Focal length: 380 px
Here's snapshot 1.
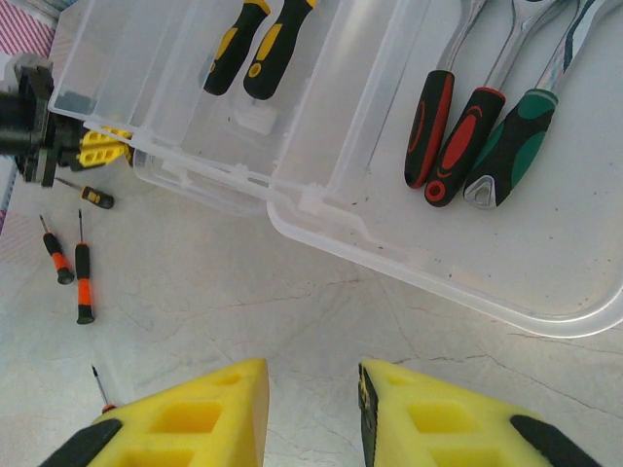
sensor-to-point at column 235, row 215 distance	12 inches.
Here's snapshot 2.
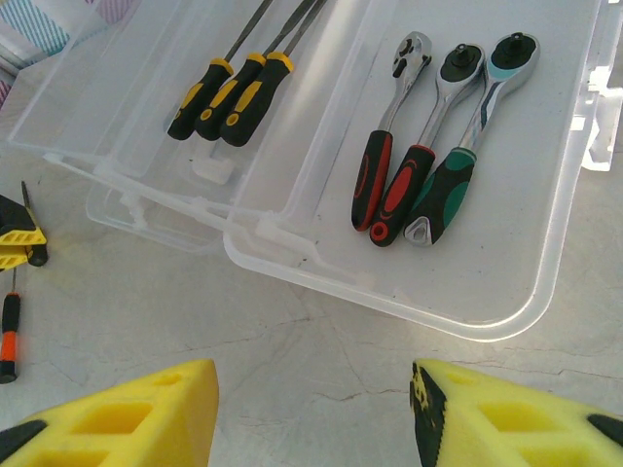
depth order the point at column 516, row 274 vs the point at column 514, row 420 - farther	The point at column 516, row 274.
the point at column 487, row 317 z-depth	8 inches.
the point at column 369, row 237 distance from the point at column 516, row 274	3 inches.
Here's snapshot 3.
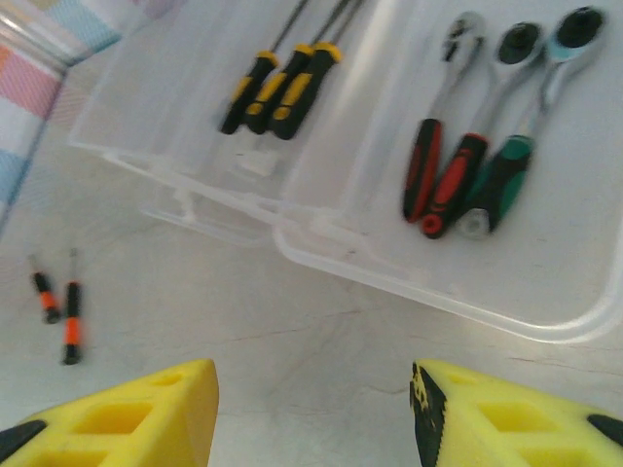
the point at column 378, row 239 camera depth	10 inches.
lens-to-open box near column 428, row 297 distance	9 inches.
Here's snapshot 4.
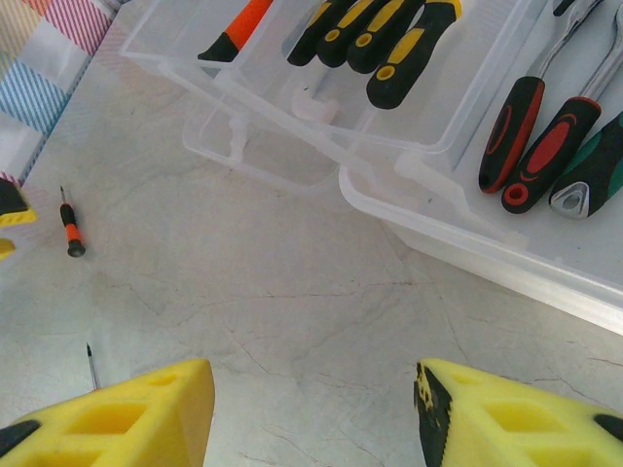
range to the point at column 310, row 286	10 inches.
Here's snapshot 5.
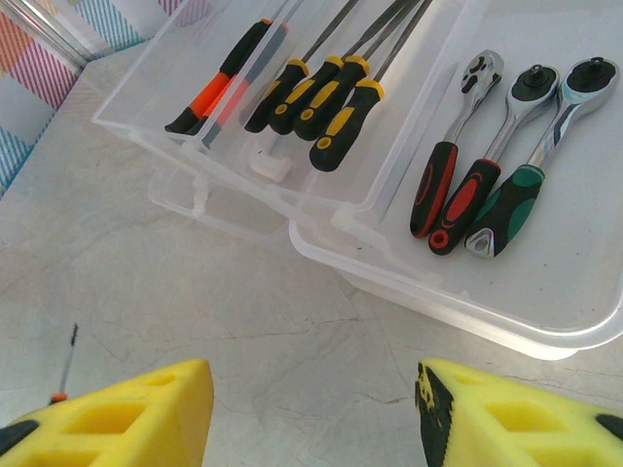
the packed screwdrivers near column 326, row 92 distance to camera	9 inches.
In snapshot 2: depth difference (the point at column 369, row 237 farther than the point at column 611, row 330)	3 inches.
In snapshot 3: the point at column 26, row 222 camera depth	22 inches.
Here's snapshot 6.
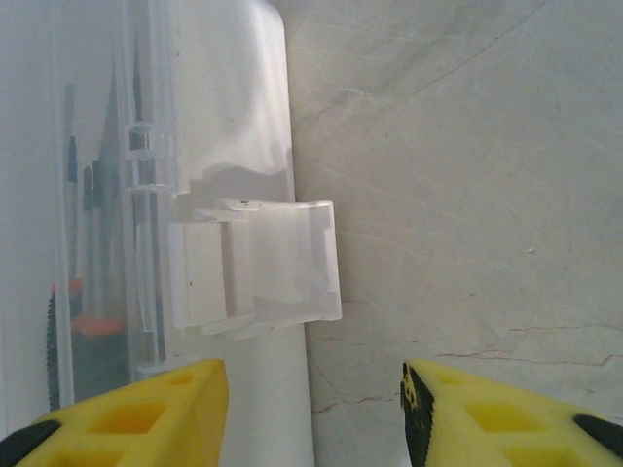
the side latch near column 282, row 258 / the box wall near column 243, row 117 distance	2 inches.
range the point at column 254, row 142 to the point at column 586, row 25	4 inches.
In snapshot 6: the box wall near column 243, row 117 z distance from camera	6 inches.
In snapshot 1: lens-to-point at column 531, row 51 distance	8 inches.
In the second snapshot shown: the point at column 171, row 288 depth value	12 inches.
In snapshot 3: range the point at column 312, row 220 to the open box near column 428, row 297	4 inches.
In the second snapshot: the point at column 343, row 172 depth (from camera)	11 inches.
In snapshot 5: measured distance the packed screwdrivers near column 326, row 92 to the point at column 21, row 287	17 inches.
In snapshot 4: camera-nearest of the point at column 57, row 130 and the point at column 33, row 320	The point at column 33, row 320.
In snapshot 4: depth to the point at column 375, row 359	8 inches.
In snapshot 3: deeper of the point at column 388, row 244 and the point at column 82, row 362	The point at column 82, row 362.
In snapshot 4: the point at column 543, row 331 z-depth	7 inches.
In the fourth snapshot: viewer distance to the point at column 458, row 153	9 inches.
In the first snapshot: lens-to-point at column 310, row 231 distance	7 inches.
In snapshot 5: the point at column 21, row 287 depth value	18 inches.
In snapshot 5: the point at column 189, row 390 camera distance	3 inches.
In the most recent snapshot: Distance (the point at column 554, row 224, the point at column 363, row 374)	4 inches.
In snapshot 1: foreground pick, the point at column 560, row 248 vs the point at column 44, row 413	The point at column 560, row 248.
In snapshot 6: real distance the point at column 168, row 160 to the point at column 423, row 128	3 inches.
